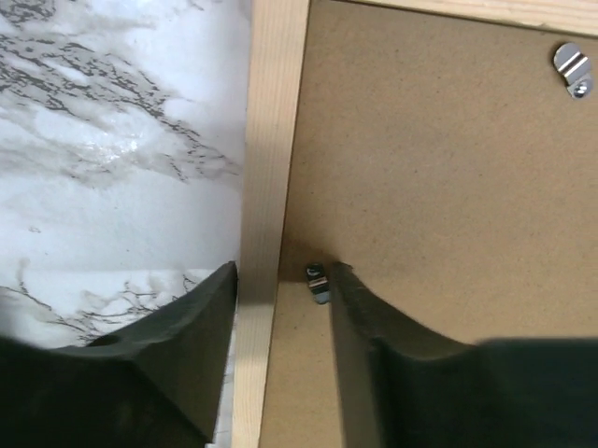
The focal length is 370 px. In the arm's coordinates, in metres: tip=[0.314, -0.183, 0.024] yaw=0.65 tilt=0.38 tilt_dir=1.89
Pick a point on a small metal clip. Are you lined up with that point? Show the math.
Small metal clip: pixel (572, 64)
Where the gripper would land: (285, 269)
Error right in the image ≈ 0.096 m
Error up in the image ≈ 0.078 m
Image right, in the arm's axes = (cos(yaw), sin(yaw)) = (cos(0.65), sin(0.65)) = (0.796, 0.605)
Image up, in the arm's axes = (-sin(yaw), cos(yaw)) = (-0.605, 0.796)
Move = error right · image right + error up · image up = 0.096 · (0.796, 0.605) + 0.078 · (-0.605, 0.796) = (0.029, 0.120) m
New position = tip + move = (0.314, -0.183) + (0.029, 0.120) = (0.343, -0.063) m
Length of the move = √(0.029² + 0.120²) = 0.123 m
Lined up (within 0.02 m)? 0.123 ≥ 0.02, so no
